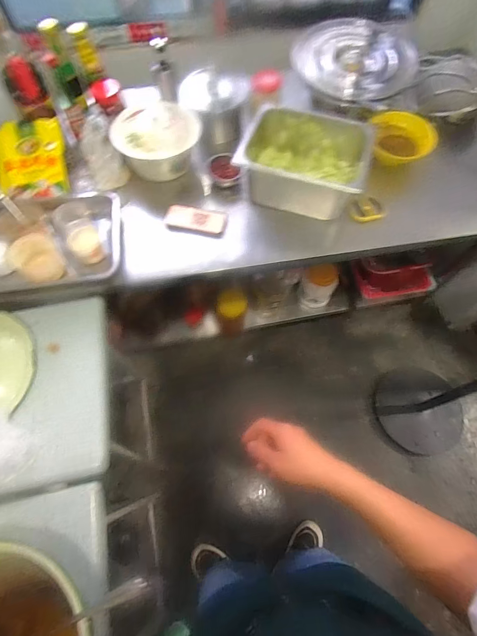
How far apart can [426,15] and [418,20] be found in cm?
2.7

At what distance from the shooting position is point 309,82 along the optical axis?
0.955m

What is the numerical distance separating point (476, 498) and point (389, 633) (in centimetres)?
121.9

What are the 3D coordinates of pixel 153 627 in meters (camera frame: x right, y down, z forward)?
(-0.259, 0.945, 1.017)

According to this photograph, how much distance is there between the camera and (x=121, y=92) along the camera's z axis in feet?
3.156

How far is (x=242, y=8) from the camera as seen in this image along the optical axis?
3.917 feet

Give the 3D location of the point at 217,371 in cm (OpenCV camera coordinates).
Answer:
(-9.3, 23.4, 145.3)

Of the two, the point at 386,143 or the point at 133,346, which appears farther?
the point at 133,346

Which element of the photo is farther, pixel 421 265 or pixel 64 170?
pixel 421 265

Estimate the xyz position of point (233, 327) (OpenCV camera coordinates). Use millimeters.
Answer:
(-21, 42, 1429)

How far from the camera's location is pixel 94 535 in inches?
23.75

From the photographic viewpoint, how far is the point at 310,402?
143.1cm

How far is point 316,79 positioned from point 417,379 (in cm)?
113.9

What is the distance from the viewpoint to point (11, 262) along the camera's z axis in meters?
0.753

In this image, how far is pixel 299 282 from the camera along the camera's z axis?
1381mm

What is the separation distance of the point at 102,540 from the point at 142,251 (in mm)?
648

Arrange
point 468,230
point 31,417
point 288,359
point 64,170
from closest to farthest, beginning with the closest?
point 31,417 → point 64,170 → point 468,230 → point 288,359

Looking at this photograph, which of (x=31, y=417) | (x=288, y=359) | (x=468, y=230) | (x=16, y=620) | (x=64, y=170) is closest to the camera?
(x=16, y=620)

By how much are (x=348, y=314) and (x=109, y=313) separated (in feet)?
3.339

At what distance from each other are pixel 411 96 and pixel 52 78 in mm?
1068

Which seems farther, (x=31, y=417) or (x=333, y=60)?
(x=333, y=60)

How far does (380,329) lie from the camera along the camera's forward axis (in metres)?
1.503

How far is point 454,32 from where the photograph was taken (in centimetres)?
114.4
